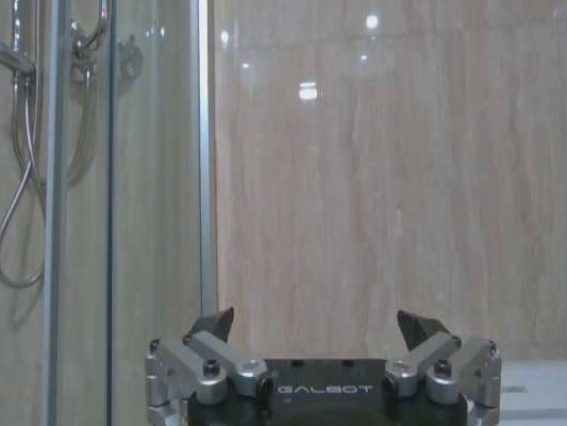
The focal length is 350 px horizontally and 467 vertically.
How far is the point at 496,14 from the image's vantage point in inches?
33.77

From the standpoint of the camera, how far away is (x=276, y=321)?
2.738ft

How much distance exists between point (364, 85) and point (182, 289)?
57.5 cm

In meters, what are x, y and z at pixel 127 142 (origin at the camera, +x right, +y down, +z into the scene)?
(-0.245, -0.083, 0.553)

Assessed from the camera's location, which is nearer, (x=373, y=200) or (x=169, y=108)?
(x=169, y=108)

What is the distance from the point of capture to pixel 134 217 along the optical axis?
1.871 ft

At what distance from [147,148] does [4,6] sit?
0.676m

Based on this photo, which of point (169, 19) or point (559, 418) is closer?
point (559, 418)

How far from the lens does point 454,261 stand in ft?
2.685

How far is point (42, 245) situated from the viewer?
89.9cm

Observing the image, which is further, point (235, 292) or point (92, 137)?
point (235, 292)

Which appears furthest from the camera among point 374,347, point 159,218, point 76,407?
point 374,347

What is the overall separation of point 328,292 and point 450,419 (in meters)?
0.732

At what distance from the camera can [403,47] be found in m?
0.873

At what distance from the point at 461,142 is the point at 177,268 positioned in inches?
28.07

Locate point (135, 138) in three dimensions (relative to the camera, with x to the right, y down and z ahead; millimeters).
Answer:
(-245, -91, 583)

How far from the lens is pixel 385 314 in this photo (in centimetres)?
82.1

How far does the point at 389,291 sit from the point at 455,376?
0.737 meters

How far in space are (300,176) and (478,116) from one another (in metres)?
0.463

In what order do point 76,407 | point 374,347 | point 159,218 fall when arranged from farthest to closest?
point 374,347
point 159,218
point 76,407

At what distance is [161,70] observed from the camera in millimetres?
707

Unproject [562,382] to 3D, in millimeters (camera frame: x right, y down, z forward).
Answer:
(447, 204, 526)

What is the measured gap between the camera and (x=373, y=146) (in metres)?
0.861
